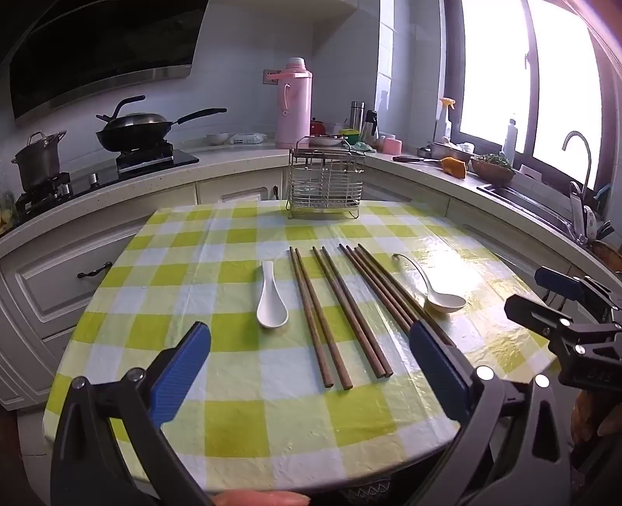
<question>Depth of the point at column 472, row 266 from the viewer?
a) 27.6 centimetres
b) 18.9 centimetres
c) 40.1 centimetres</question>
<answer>c</answer>
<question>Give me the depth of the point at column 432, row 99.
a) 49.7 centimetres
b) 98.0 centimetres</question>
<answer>b</answer>
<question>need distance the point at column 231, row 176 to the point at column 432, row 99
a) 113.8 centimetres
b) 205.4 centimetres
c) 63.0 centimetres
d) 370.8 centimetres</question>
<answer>a</answer>
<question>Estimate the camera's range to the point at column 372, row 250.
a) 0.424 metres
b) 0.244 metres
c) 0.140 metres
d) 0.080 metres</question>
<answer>a</answer>
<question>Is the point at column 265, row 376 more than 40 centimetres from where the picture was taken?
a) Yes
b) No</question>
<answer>b</answer>
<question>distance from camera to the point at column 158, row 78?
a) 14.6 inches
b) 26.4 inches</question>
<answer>b</answer>
